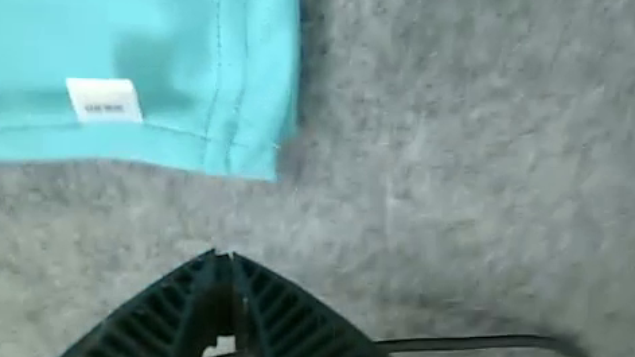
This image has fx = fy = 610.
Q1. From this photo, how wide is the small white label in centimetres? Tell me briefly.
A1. To fit around the small white label, the fingers should spread 1.1cm.

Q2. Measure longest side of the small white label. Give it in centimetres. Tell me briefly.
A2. The longest side of the small white label is approximately 1.7cm.

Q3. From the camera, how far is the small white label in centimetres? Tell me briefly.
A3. The depth of the small white label is 15.3cm.

